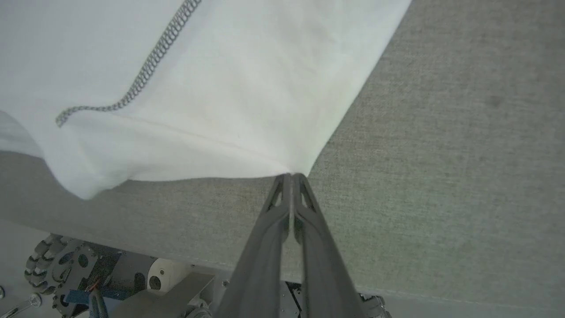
1. Give me the range from the camera to the surface at column 487, row 32. Use a full sentence.
The surface at column 487, row 32 lies at roughly 3.4 in from the camera.
2. Please report the distance between the lens and the surface at column 453, row 58. Use a full sentence.
Measured from the camera, the surface at column 453, row 58 is 3.6 in away.
3. From the camera, how far is the surface at column 457, row 35? Use a full sentence.
The distance from the camera to the surface at column 457, row 35 comes out to 3.5 in.
4. The surface at column 453, row 58 to the surface at column 487, row 32, how far? Use a full sentence.
Between the surface at column 453, row 58 and the surface at column 487, row 32, the distance is 0.7 in.
5. Compute the depth of the surface at column 437, row 61 in camera coordinates. Use a full sentence.
Relative to the camera, the surface at column 437, row 61 sits at a depth of 3.6 in.
6. what is distance between the surface at column 437, row 61 and the surface at column 457, row 35
Use a full sentence.
Measured in 3D, the distance from the surface at column 437, row 61 to the surface at column 457, row 35 is 0.5 in.
